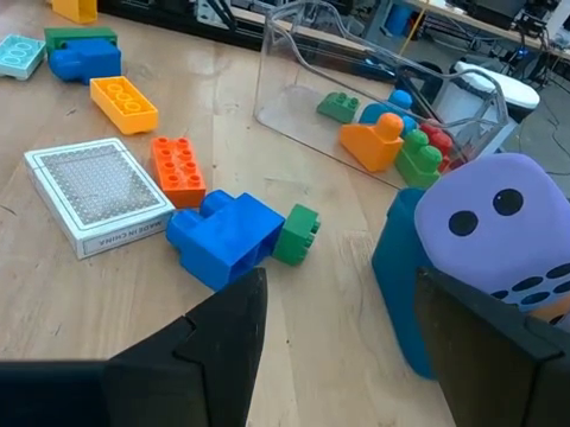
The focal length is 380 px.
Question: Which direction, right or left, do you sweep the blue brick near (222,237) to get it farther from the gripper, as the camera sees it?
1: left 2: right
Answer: 1

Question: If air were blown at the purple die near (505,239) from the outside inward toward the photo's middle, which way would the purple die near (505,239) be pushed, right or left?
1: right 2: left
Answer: 2

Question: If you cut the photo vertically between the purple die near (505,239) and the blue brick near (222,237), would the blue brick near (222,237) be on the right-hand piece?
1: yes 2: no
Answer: 2

